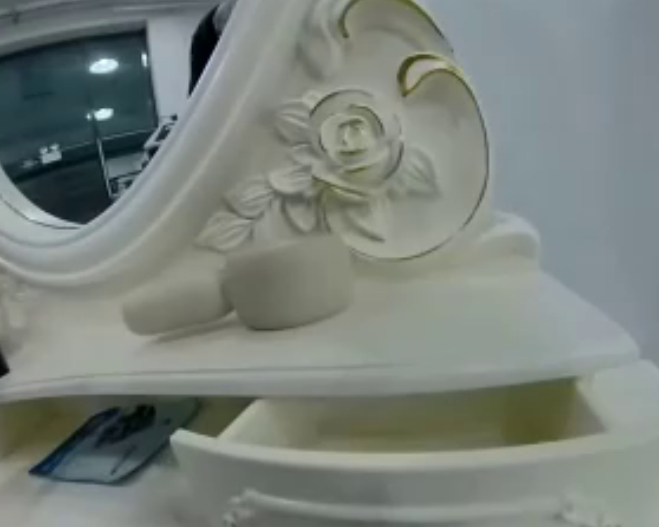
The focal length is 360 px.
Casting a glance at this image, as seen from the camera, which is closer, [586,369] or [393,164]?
[586,369]

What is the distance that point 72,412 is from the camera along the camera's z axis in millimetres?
340

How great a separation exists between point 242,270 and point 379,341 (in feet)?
0.29

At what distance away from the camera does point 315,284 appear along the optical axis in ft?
0.63

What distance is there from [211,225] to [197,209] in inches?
0.63

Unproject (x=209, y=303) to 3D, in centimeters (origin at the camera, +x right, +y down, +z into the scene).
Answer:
(-7.0, 2.1, 21.0)

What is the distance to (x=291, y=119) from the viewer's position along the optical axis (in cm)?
25.2

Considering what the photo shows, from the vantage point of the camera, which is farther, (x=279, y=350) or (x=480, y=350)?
(x=279, y=350)

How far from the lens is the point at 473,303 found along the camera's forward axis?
180mm

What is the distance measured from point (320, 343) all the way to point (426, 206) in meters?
0.12

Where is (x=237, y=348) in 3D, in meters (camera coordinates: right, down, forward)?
(-0.048, 0.041, 0.180)

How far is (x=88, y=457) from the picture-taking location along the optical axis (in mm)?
262

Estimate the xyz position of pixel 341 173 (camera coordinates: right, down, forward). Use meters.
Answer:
(0.007, -0.056, 0.235)

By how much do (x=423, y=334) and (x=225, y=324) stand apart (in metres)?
0.12

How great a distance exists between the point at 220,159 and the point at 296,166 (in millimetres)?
54

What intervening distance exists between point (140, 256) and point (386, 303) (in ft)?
0.70

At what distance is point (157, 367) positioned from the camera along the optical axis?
0.594 feet

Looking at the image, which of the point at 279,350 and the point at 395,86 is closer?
the point at 279,350

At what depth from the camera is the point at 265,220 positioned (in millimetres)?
273

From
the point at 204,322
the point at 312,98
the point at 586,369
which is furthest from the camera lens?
the point at 312,98

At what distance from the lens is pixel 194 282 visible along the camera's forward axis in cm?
21.4

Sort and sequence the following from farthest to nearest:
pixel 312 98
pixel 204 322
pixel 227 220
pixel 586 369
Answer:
pixel 227 220
pixel 312 98
pixel 204 322
pixel 586 369

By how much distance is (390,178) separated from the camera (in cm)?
23.1
